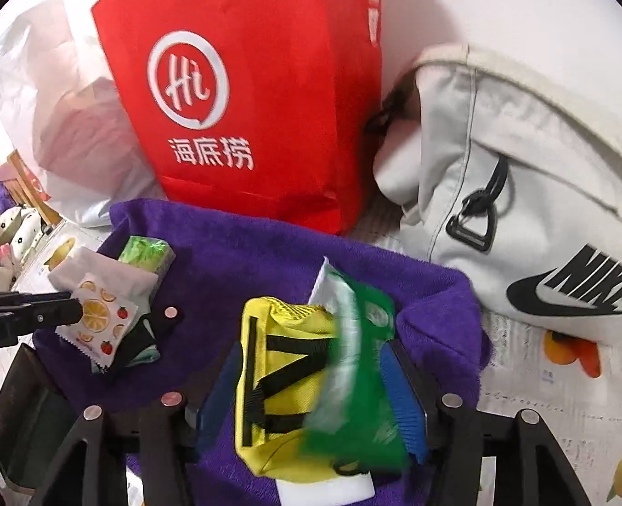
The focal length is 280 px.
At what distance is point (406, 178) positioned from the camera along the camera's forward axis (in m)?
0.194

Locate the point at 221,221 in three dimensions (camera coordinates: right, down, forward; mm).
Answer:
(-80, -29, 242)

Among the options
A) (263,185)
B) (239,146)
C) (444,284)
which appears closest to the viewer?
(444,284)

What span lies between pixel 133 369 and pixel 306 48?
0.257 m

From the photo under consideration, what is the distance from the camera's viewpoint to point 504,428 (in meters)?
0.058

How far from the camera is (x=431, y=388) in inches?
3.00

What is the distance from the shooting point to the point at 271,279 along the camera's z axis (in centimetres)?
22.9

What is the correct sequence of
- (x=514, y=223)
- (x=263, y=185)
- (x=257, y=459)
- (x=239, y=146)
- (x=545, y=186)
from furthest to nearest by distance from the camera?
(x=263, y=185), (x=239, y=146), (x=514, y=223), (x=545, y=186), (x=257, y=459)

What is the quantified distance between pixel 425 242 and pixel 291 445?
0.159m

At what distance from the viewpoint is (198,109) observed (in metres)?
0.184

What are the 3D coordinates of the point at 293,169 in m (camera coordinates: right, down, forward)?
(-0.013, -0.060, 0.197)

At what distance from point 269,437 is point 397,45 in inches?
12.04

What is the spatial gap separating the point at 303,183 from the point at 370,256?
0.072m

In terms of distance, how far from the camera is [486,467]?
120 mm

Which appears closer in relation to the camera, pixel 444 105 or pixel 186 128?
pixel 444 105

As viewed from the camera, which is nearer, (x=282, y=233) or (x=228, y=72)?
(x=228, y=72)

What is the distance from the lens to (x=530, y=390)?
0.149 metres

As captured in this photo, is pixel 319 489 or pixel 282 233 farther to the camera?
pixel 282 233

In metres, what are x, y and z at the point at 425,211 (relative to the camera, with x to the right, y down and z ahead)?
(0.083, -0.031, 0.192)

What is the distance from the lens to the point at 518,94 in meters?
0.108

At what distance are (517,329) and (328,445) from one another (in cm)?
18.7

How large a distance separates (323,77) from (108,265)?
21.5 centimetres

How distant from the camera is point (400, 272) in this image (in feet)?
0.633
